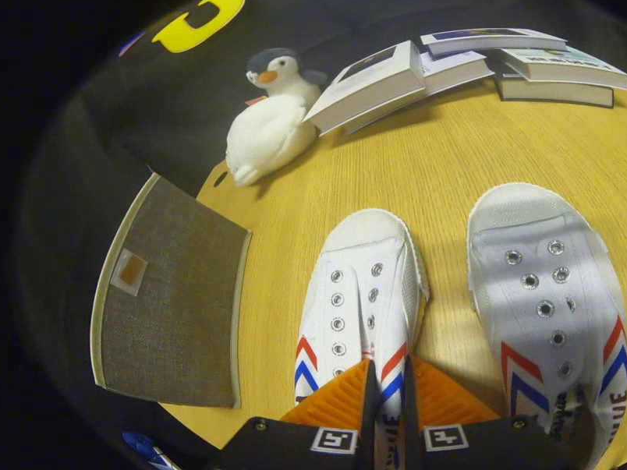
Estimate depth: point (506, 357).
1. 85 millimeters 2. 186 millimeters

1

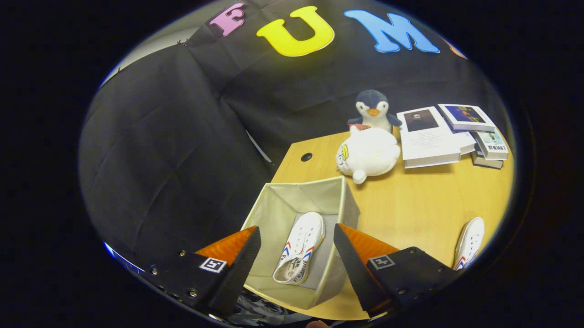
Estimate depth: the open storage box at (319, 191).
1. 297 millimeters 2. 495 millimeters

1

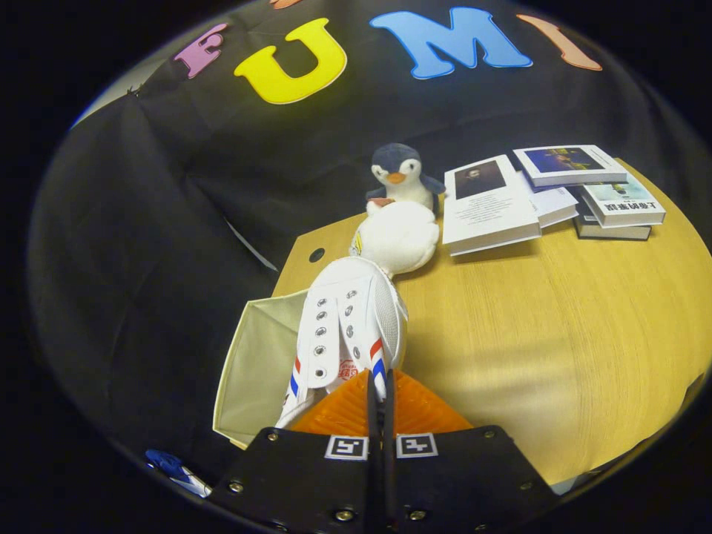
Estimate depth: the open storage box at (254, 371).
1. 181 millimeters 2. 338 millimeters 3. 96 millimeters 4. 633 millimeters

2

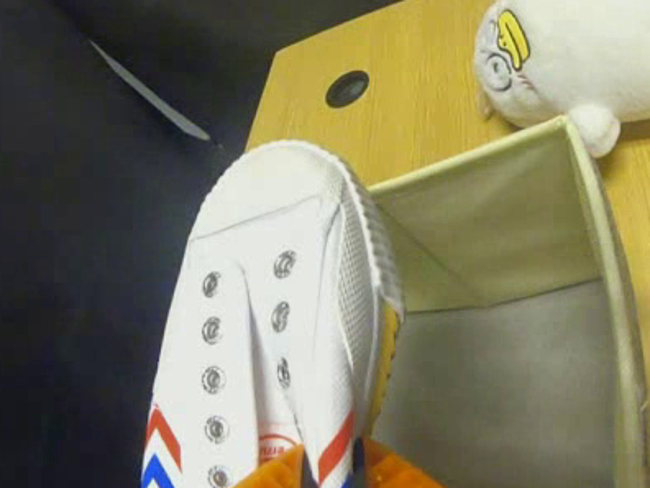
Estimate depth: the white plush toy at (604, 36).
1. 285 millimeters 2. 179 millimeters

1

